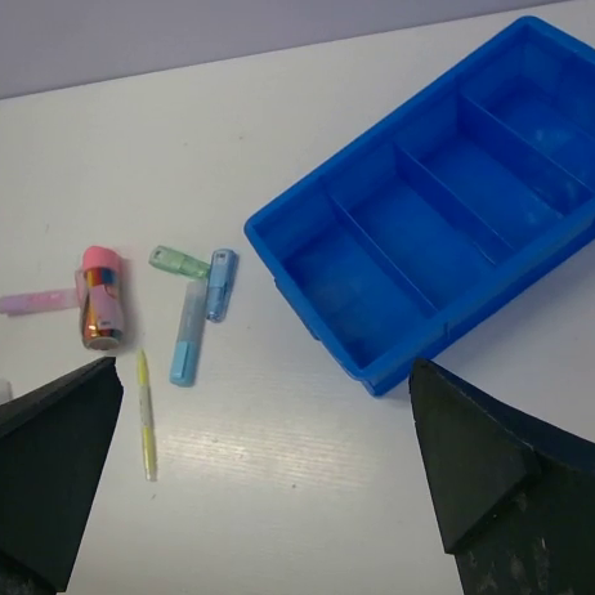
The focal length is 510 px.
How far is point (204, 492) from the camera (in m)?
0.488
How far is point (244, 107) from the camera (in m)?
0.662
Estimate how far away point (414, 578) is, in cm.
40.6
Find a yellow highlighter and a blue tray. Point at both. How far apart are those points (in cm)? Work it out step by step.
Yellow highlighter: at (147, 419), depth ≈ 53.6 cm
Blue tray: at (433, 209), depth ≈ 51.5 cm
Gap in the image plane ≈ 36.9 cm
Depth gap = 53.6 − 51.5 = 2.1 cm
Total distance = √(gap in the image plane² + depth gap²) = √(36.9² + 2.1²) = 37.0 cm
